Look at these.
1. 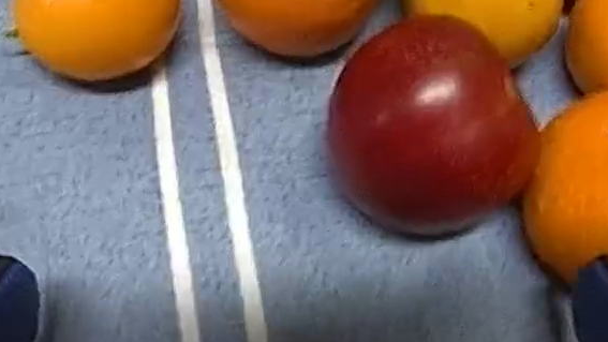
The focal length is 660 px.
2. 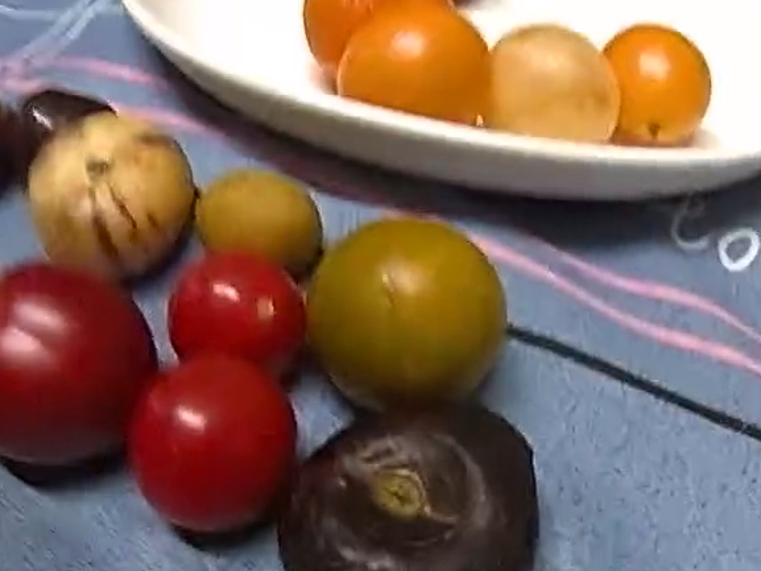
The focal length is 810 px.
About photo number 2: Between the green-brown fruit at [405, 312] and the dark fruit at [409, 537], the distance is 1.5 inches.
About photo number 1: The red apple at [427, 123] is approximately 1.5 inches in width.
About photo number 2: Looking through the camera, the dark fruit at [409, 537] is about 5.0 inches away.
